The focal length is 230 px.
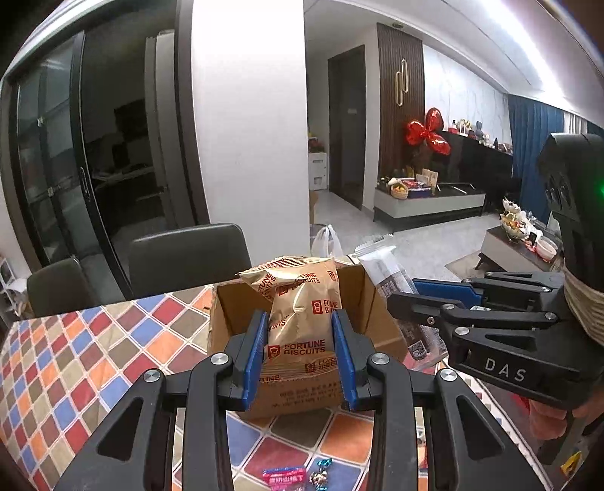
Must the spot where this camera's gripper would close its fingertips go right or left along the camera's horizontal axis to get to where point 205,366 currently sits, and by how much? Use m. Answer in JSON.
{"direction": "left", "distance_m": 0.034}

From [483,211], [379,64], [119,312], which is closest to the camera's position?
[119,312]

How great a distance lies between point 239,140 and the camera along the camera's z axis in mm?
1054

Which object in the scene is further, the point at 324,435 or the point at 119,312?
the point at 119,312

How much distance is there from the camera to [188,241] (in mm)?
582

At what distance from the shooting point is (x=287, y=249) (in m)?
1.502

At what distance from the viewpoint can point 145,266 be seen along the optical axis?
21.84 inches

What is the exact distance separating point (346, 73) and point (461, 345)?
3250 millimetres

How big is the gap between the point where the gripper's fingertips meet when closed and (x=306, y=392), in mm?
165

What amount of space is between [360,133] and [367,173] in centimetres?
54.3

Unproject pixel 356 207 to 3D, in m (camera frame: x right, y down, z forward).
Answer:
(0.743, -0.632, 2.881)

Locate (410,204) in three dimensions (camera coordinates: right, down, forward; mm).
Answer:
(1124, -532, 2104)

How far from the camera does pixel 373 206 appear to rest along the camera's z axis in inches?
98.14

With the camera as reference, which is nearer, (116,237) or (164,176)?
(164,176)

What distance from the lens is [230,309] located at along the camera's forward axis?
332mm

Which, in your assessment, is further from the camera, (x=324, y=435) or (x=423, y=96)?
(x=423, y=96)

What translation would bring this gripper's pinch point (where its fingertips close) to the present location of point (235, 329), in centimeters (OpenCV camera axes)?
(-10.2, 8.2, 22.3)

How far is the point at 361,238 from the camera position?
220.3 centimetres

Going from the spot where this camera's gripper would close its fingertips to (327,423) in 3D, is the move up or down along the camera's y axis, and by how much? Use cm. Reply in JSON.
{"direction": "down", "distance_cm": 20.5}

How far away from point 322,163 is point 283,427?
3474 mm

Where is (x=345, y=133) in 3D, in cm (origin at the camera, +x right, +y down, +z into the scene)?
(62.2, -167.3, 277.9)

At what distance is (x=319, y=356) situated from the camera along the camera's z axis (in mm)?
112

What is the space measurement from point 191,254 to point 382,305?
0.499 metres

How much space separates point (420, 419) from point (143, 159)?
3.640 meters

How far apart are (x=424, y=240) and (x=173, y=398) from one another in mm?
2453

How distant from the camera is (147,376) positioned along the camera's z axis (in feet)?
0.205

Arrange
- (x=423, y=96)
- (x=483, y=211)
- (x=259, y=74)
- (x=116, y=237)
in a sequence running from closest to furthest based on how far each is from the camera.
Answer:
(x=259, y=74) < (x=423, y=96) < (x=116, y=237) < (x=483, y=211)
